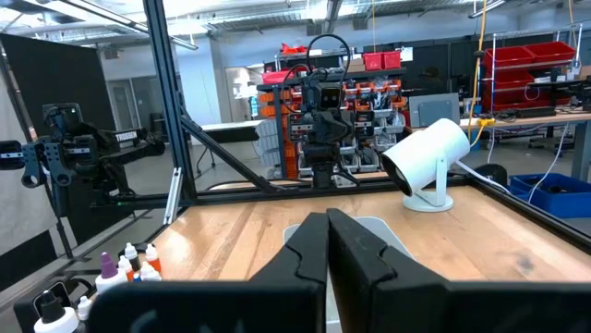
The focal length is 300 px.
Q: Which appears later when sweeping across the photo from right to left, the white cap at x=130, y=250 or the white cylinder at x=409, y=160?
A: the white cap
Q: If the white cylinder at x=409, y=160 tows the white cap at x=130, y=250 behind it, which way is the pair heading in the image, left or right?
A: right
